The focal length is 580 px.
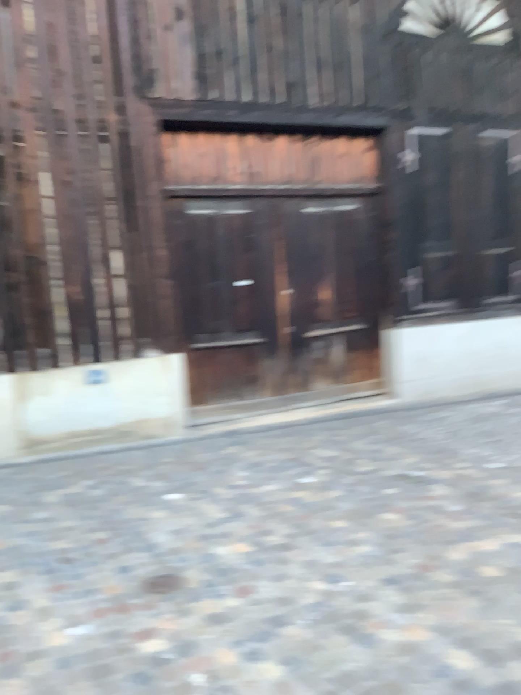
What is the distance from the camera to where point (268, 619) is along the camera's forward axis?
8.00 ft

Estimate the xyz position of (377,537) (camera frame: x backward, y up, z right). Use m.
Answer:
(-3.11, -1.05, 0.63)

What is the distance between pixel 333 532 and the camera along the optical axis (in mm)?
3211

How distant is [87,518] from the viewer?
3.55 m

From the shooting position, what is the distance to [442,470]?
13.6 ft

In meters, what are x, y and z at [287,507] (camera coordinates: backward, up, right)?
(-3.59, -1.03, 0.17)

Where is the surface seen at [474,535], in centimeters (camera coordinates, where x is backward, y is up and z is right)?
(-309, -103, 114)

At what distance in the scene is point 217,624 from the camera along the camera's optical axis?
2422 mm

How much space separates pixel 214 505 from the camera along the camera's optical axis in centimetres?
369

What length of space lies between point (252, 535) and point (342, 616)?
893mm

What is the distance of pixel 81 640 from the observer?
2354 millimetres

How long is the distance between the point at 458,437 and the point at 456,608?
8.72ft

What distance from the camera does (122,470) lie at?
4.49 metres

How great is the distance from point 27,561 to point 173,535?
766 mm

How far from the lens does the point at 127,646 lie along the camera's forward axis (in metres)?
2.30
